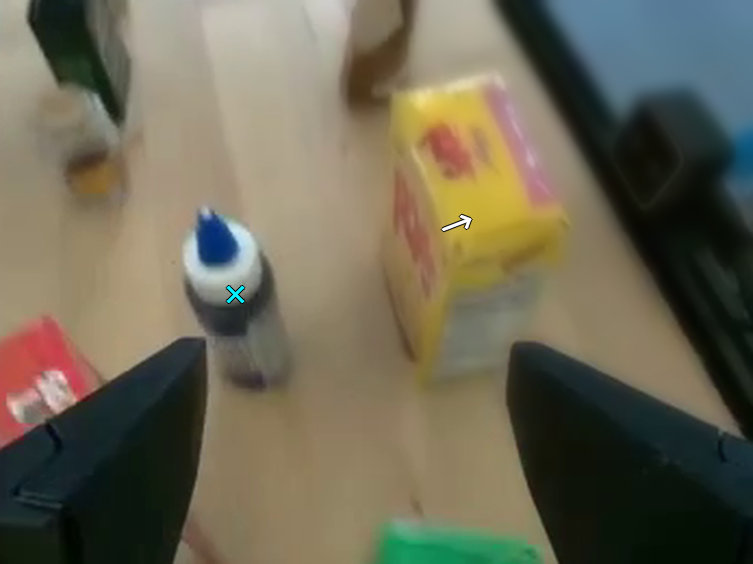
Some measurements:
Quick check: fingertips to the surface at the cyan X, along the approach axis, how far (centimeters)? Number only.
13.7
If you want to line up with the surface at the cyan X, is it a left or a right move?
left
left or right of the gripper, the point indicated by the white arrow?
right
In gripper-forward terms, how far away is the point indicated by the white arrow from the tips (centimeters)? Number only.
11.4
